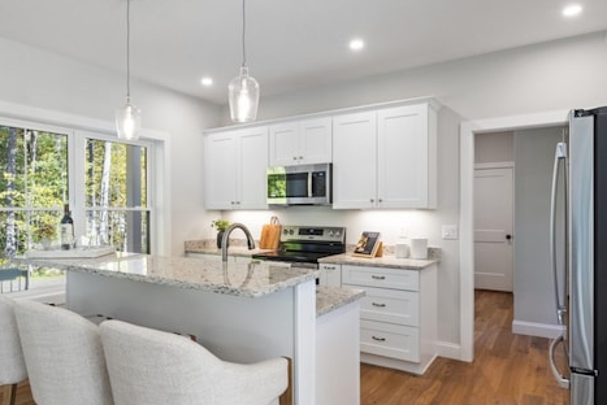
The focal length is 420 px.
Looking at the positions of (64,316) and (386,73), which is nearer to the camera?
(64,316)

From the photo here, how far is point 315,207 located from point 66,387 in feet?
11.1

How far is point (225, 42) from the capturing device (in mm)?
3348

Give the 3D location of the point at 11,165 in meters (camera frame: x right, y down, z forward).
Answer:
(-2.47, -0.31, 3.30)

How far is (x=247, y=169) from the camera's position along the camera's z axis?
15.6ft

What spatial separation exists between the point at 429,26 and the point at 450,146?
1190 mm

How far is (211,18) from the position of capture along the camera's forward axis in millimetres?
2938

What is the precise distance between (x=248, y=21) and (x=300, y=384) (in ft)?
8.08

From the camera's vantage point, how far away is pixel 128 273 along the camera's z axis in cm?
174

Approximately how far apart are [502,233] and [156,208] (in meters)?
5.65

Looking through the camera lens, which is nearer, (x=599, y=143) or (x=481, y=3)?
(x=599, y=143)

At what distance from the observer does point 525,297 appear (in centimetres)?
477

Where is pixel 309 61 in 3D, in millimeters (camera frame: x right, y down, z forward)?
(46, -1292, 3890)

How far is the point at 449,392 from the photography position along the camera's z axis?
3.21 metres

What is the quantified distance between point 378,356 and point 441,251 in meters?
1.14

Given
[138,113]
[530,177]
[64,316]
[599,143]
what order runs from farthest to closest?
[530,177], [138,113], [599,143], [64,316]

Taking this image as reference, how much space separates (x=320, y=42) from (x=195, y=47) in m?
1.03

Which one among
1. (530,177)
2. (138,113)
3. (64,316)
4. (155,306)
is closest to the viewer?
(64,316)

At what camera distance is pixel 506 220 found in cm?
723

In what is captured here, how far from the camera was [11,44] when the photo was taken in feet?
10.4

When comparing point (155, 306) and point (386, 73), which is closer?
point (155, 306)

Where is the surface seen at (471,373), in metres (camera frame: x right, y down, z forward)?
(1.41, 1.45, 3.61)

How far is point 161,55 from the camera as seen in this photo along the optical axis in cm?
358
